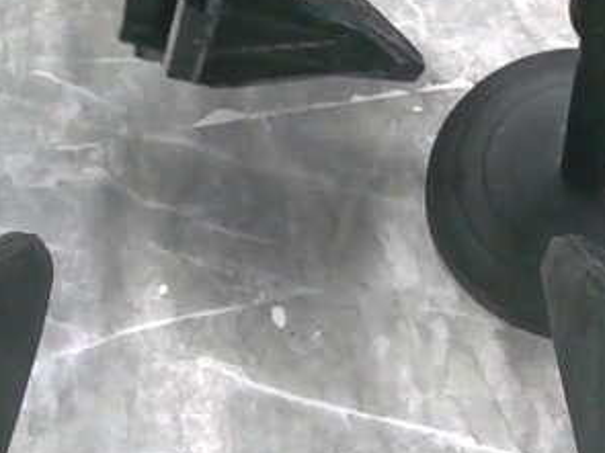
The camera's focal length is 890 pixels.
1. Depth of the point at (163, 246) from the viewer?
(1) 0.343 m
(2) 0.094 m
(3) 0.145 m
(4) 0.223 m
(1) 0.343 m
2. Tell me the distance from the viewpoint to the point at (468, 201).
(1) 0.658 m
(2) 2.912 m
(3) 0.313 m
(4) 1.385 m
(3) 0.313 m
3. The point at (218, 347) and the point at (585, 402): distance?
(1) 0.776 m
(2) 0.209 m
(3) 0.402 m
(2) 0.209 m
4. Given the point at (585, 402) and the point at (95, 160), return the one farther from the camera.
(1) the point at (95, 160)
(2) the point at (585, 402)
(1) the point at (95, 160)
5. What's the depth to the point at (218, 347)?
(1) 0.510 m
(2) 0.324 m
(2) 0.324 m
6. Where along the depth axis is the point at (382, 140), counting from the camera?
(1) 0.343 m
(2) 0.242 m
(1) 0.343 m
7. Depth to the point at (396, 97), please.
(1) 0.751 m
(2) 0.349 m
(2) 0.349 m
